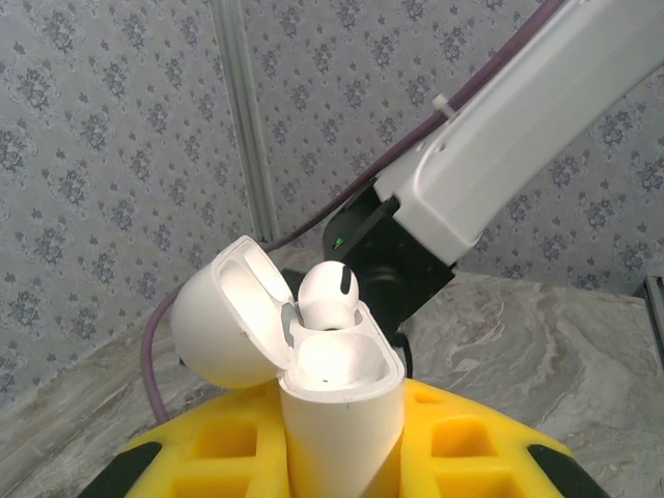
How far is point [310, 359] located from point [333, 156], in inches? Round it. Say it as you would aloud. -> thirty inches
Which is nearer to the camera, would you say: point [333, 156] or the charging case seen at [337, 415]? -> the charging case seen at [337, 415]
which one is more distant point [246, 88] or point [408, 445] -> point [246, 88]
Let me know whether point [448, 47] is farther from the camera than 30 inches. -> no
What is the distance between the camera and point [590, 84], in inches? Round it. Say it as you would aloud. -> eight inches
